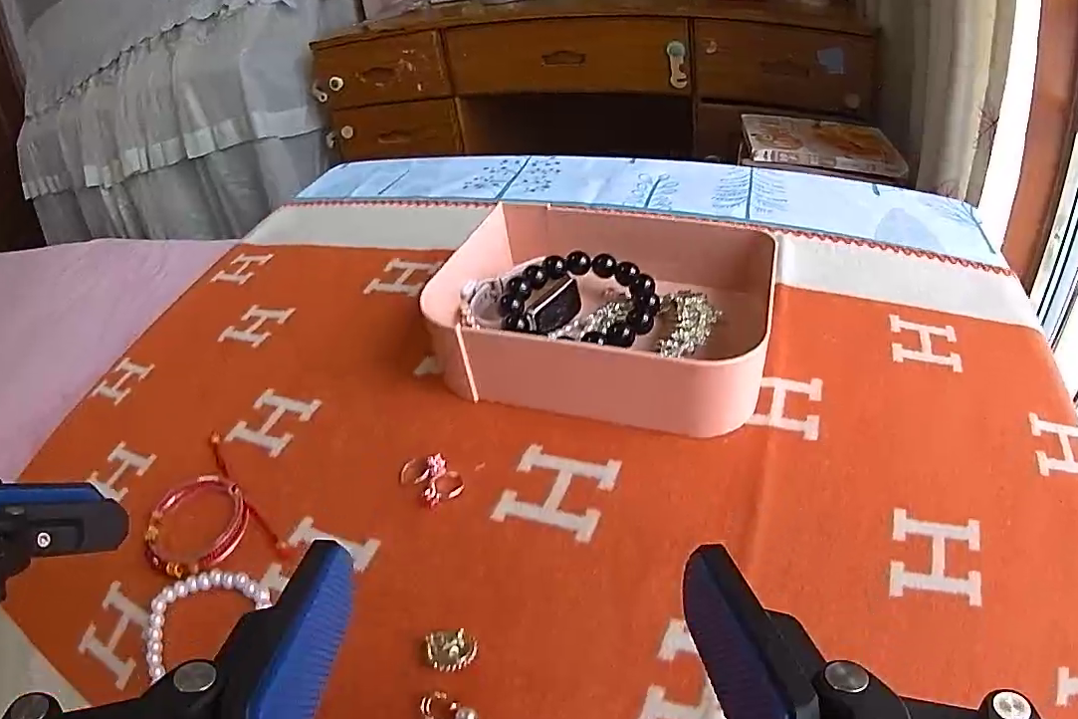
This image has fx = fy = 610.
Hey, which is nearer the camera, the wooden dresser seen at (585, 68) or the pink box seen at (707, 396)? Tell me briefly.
It's the pink box.

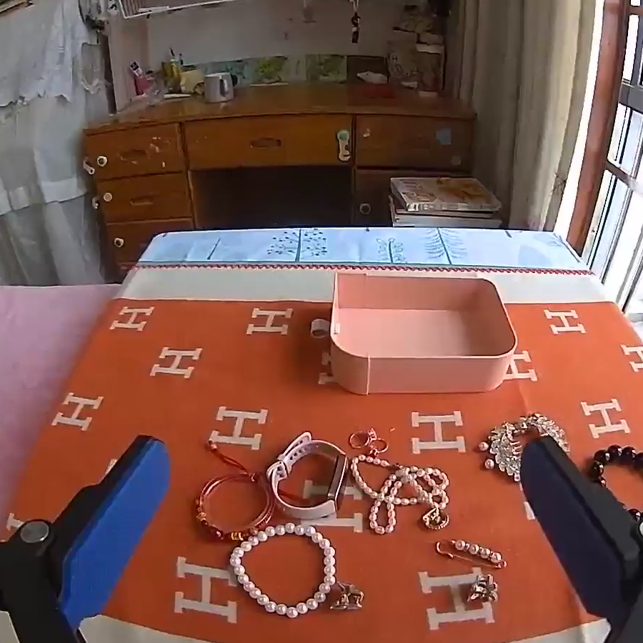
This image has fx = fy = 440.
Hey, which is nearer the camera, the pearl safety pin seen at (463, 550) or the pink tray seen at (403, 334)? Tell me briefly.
It's the pearl safety pin.

